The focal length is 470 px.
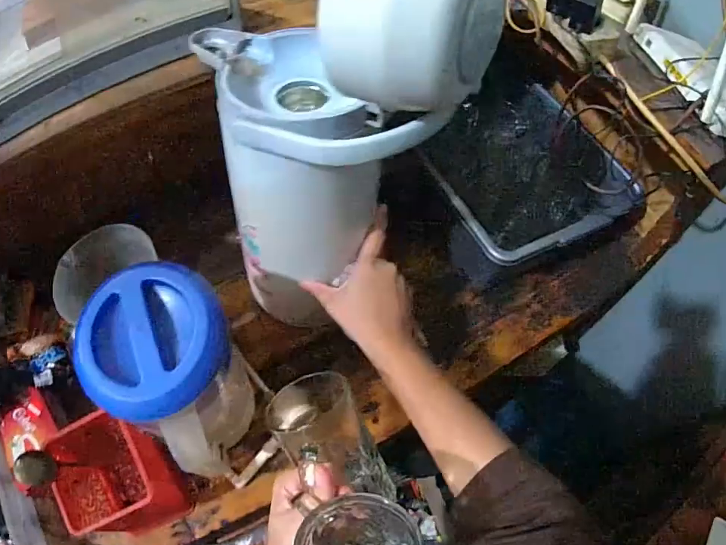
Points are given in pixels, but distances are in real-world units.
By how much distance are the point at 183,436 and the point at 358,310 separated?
21.4cm

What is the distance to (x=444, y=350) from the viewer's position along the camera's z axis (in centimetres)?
60.1

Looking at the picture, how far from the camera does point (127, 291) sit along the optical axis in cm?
33.8

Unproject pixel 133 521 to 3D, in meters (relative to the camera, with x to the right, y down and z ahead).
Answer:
(-0.266, 0.275, 0.426)

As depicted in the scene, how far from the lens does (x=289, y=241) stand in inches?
17.68

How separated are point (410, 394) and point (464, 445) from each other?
0.228ft

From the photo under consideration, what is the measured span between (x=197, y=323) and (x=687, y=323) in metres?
0.911

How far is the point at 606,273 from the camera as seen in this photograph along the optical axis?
2.306 ft

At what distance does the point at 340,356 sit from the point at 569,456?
0.972 m

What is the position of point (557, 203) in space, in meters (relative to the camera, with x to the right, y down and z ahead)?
(0.269, -0.098, 0.603)

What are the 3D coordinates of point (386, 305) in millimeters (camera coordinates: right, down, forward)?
(23, 33, 453)

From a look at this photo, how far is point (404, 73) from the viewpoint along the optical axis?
0.773ft

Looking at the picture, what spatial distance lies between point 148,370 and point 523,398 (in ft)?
3.829

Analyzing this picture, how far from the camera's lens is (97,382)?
305mm

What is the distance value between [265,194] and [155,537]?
0.402 metres

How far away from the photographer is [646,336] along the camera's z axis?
871 millimetres

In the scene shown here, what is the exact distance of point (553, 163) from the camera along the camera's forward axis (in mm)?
638

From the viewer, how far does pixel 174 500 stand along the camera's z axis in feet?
1.496
